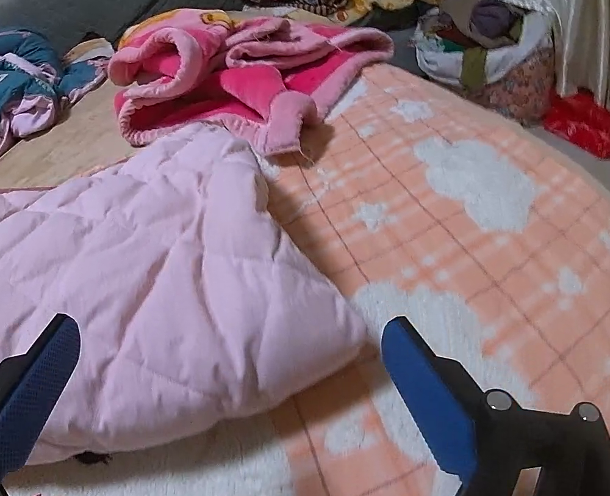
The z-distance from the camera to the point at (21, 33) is 94.8 centimetres.
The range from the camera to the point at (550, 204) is 28.0 centimetres.
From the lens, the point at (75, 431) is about 15.1 centimetres away.
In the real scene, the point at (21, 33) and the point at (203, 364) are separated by 154.9 centimetres, point to point.
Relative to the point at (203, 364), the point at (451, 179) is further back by 17.1 centimetres.
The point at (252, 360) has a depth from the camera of 17.0 centimetres.
